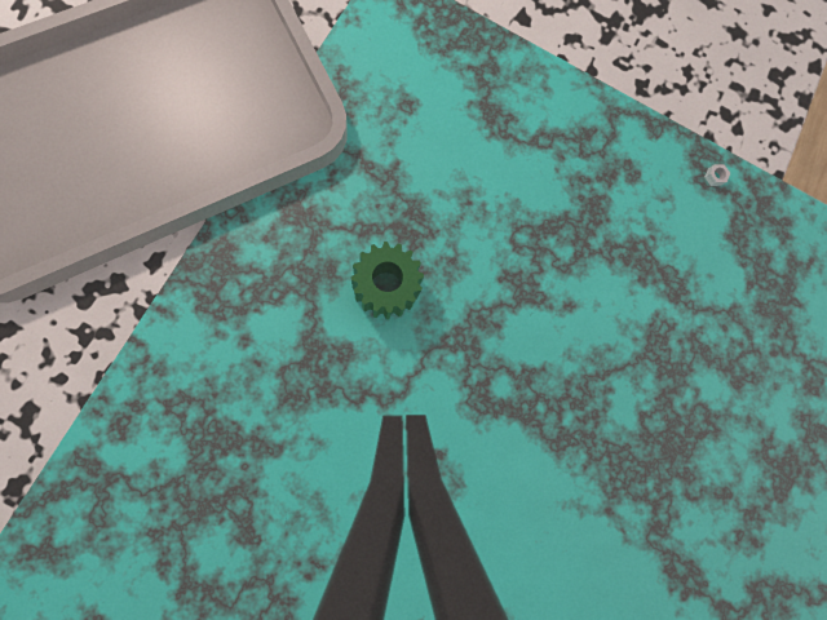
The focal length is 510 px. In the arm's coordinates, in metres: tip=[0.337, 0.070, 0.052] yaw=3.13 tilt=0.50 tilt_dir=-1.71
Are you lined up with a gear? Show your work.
Gear: at (393, 266)
Going straight down, the gripper lands at: (388, 413)
Gap right in the image ≈ 0.003 m
Gap up in the image ≈ 0.066 m
Image right, in the arm's axes = (cos(yaw), sin(yaw)) = (cos(3.13), sin(3.13)) = (-1.000, 0.012)
Image up, in the arm's axes = (-sin(yaw), cos(yaw)) = (-0.012, -1.000)
Move = gap right · image right + gap up · image up = 0.003 · (-1.000, 0.012) + 0.066 · (-0.012, -1.000) = (-0.004, -0.066) m
Target = tip + move = (0.337, 0.070) + (-0.004, -0.066) = (0.333, 0.004) m
Distance to move = √((-0.004)² + (-0.066)²) = 0.066 m
Lined up (within 0.02 m)? 0.066 ≥ 0.02, so no
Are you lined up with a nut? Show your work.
Nut: at (721, 173)
Going straight down, the gripper lands at: (388, 413)
Gap right in the image ≈ 0.180 m
Gap up in the image ≈ 0.118 m
Image right, in the arm's axes = (cos(yaw), sin(yaw)) = (cos(3.13), sin(3.13)) = (-1.000, 0.012)
Image up, in the arm's axes = (-sin(yaw), cos(yaw)) = (-0.012, -1.000)
Move = gap right · image right + gap up · image up = 0.180 · (-1.000, 0.012) + 0.118 · (-0.012, -1.000) = (-0.181, -0.116) m
Target = tip + move = (0.337, 0.070) + (-0.181, -0.116) = (0.156, -0.046) m
Distance to move = √((-0.181)² + (-0.116)²) = 0.215 m
Lined up (within 0.02 m)? 0.215 ≥ 0.02, so no
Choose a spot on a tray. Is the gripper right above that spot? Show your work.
Tray: at (149, 125)
Going straight down, the gripper lands at: (388, 413)
Gap right in the image ≈ -0.114 m
Gap up in the image ≈ 0.141 m
Image right, in the arm's axes = (cos(yaw), sin(yaw)) = (cos(3.13), sin(3.13)) = (-1.000, 0.012)
Image up, in the arm's axes = (-sin(yaw), cos(yaw)) = (-0.012, -1.000)
Move = gap right · image right + gap up · image up = -0.114 · (-1.000, 0.012) + 0.141 · (-0.012, -1.000) = (0.112, -0.142) m
Target = tip + move = (0.337, 0.070) + (0.112, -0.142) = (0.449, -0.072) m
Distance to move = √(0.112² + (-0.142)²) = 0.181 m
Lined up (within 0.02 m)? 0.181 ≥ 0.02, so no
